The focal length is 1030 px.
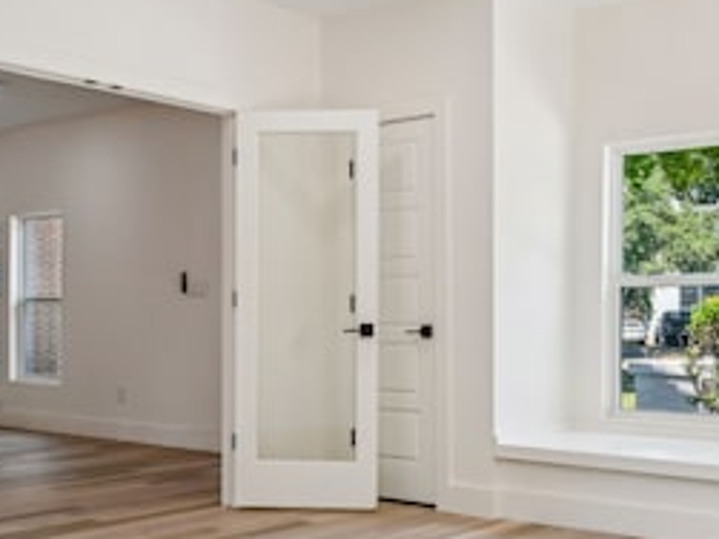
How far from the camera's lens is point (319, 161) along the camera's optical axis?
546cm

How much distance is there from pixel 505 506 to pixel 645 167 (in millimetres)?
1936

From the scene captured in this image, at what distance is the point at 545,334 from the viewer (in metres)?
5.32

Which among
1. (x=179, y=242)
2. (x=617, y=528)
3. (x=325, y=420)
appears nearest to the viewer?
(x=617, y=528)

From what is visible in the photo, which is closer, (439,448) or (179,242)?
(439,448)

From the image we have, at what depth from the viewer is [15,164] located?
31.5 ft

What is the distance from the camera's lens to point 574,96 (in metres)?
5.54

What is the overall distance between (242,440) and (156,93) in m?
1.76

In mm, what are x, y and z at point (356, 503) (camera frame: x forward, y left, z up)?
(5140, 2, -1163)

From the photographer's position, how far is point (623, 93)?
210 inches

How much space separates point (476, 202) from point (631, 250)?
0.97 meters

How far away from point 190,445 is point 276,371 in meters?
2.51

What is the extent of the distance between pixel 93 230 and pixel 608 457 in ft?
18.2

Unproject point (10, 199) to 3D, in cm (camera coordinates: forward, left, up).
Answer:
(963, 302, 61)

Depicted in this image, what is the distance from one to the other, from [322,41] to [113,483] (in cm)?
280

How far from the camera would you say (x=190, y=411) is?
305 inches

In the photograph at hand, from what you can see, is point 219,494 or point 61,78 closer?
point 61,78

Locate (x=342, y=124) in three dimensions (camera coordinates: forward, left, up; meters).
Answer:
(5.33, 0.07, 0.73)

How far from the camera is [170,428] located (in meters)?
7.88

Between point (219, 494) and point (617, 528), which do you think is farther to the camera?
point (219, 494)

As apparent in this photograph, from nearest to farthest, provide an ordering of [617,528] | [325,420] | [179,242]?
[617,528], [325,420], [179,242]

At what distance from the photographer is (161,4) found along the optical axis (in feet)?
16.9

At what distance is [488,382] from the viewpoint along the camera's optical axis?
4997mm
